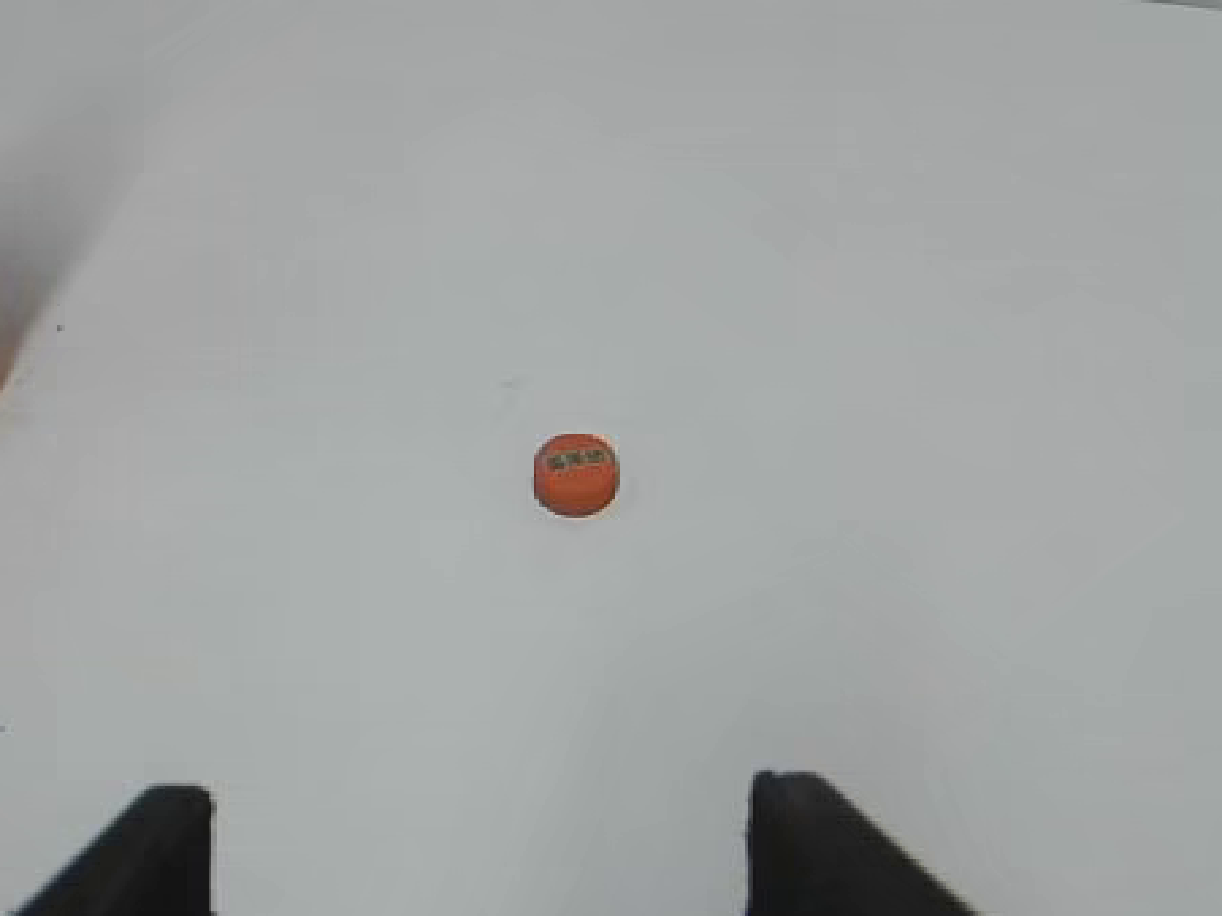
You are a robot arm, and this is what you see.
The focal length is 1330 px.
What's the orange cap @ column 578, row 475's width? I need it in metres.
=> 0.028 m.
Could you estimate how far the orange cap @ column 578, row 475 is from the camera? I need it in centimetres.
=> 43.9 cm.
